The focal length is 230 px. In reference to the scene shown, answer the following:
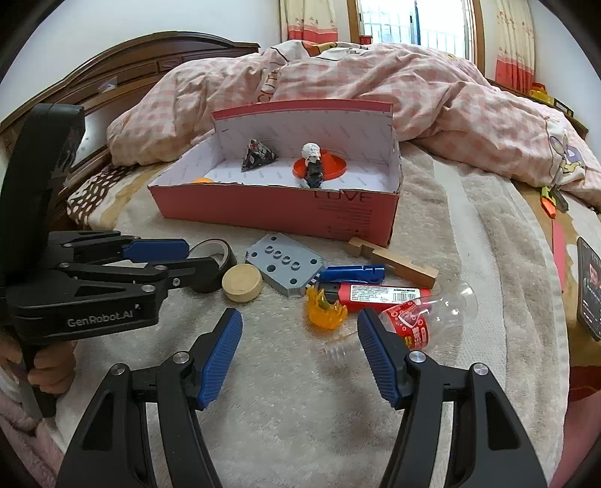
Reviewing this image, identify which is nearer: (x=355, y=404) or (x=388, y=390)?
(x=388, y=390)

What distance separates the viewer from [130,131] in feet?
1.332

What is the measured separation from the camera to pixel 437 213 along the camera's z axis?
0.212 meters

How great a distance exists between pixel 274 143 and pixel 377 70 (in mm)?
225

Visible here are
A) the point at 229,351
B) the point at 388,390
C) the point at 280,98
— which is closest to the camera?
the point at 388,390

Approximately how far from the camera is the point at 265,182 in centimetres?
28.6

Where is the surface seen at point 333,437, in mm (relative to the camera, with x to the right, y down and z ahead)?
(19, 105, 99)

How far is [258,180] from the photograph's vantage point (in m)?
0.292

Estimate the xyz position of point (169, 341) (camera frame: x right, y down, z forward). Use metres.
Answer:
(-0.103, 0.070, 0.150)

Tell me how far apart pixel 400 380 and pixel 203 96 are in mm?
556

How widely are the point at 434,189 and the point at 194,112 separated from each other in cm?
49.0

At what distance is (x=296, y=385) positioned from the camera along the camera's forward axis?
125mm

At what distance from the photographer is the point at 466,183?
26.0cm

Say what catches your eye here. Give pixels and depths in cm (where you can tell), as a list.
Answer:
- clear bottle (424, 319)
- wooden block (392, 259): 16.5 cm
- blue clip (351, 273): 16.6 cm
- red tube (383, 293): 15.0 cm

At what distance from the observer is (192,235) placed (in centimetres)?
23.5

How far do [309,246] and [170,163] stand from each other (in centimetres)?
47.1

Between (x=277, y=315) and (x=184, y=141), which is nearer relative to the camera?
(x=277, y=315)

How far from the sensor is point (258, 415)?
11.2 centimetres
